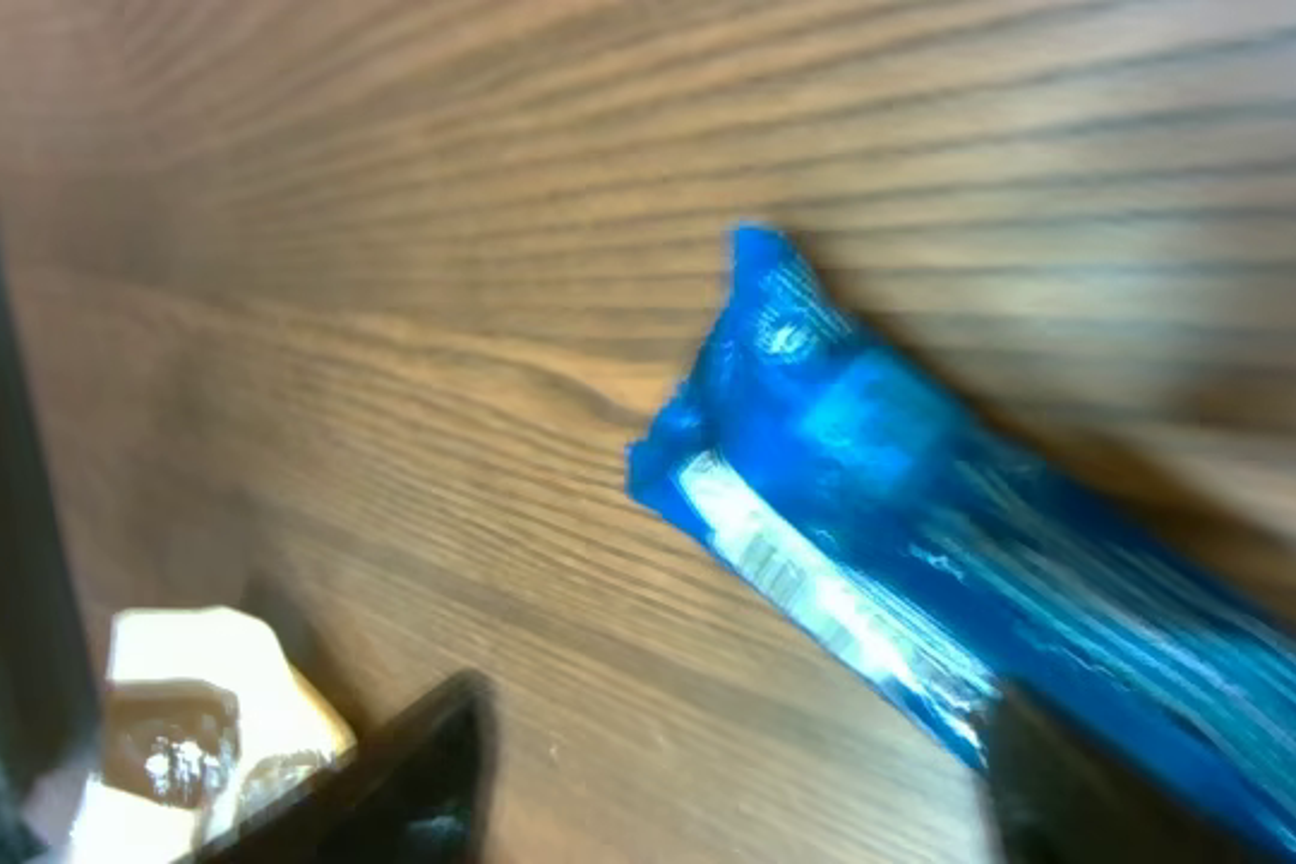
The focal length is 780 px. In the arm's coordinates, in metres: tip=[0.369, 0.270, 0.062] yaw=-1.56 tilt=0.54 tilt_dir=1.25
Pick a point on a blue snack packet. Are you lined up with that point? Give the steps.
Blue snack packet: at (961, 572)
Going straight down, the gripper lands at: (849, 588)
Offset right in the image ~ 0.017 m
Offset up in the image ~ 0.006 m
Image right, in the arm's axes = (cos(yaw), sin(yaw)) = (cos(-1.56), sin(-1.56)) = (0.011, -1.000)
Image up, in the arm's axes = (-sin(yaw), cos(yaw)) = (1.000, 0.011)
Move = offset right * image right + offset up * image up = 0.017 * (0.011, -1.000) + 0.006 * (1.000, 0.011) = (0.006, -0.017) m
Goal = tip + move = (0.369, 0.270) + (0.006, -0.017) = (0.375, 0.253) m
Length of the move = sqrt(0.006**2 + (-0.017)**2) = 0.018 m
Lined up (within 0.02 m)? 0.018 < 0.02, so yes
